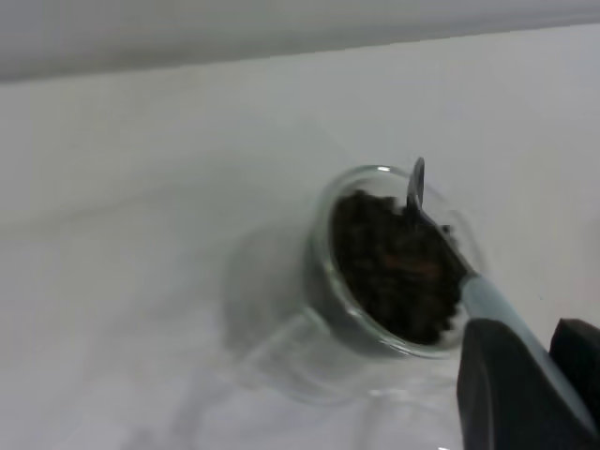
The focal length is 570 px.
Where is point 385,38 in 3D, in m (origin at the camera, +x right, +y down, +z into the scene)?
(0.062, -0.152, 0.454)

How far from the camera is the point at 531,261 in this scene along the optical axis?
410mm

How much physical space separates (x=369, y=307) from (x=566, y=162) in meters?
0.336

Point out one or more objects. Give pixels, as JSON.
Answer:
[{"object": "coffee cup", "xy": [323, 272]}, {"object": "blue spoon", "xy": [488, 299]}, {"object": "coffee beans", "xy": [394, 266]}]

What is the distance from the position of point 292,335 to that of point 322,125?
0.147m

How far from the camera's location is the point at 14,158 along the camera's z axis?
26.6cm

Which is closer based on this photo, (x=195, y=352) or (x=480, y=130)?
(x=195, y=352)

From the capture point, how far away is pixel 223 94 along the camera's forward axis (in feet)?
1.129

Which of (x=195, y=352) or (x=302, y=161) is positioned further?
(x=302, y=161)

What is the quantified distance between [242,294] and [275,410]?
0.058 metres

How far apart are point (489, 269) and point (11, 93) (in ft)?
0.985

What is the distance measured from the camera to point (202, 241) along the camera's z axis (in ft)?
0.964

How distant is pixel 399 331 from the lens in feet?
0.764

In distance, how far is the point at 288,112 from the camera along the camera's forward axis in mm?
363

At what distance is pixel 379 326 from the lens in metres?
0.228

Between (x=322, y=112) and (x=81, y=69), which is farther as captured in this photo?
(x=322, y=112)

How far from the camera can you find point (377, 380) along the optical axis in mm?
307

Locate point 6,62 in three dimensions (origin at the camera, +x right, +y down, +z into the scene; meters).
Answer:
(-0.156, -0.088, 0.302)
